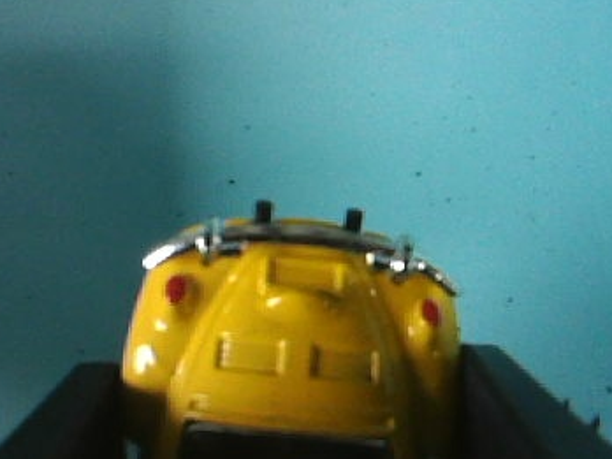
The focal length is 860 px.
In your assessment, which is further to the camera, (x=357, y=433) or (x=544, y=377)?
(x=544, y=377)

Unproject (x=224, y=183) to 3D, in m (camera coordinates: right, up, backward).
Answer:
(-0.019, 0.011, -0.202)

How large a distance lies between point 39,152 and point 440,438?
0.440 ft

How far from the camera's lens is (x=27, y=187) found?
20.4 cm

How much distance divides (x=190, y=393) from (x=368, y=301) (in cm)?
2.3

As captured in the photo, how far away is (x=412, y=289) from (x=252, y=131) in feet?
0.347

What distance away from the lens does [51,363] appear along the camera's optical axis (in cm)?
19.8

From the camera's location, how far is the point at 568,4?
0.205 m

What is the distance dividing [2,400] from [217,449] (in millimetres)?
117

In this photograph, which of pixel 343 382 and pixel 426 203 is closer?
pixel 343 382

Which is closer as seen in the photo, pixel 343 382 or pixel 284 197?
pixel 343 382

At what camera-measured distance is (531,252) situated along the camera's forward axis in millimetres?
198

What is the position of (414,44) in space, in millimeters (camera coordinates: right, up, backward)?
(26, 44, -205)

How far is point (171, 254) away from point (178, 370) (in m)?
0.015

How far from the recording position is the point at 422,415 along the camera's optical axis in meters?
0.104

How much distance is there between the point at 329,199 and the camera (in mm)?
201

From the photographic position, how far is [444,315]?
10.7 centimetres

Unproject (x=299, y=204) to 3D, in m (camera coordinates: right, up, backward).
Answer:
(-0.001, 0.006, -0.201)

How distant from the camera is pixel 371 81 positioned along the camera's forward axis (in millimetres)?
204

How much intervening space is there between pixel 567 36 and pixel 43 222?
0.131 metres

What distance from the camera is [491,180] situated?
200 mm
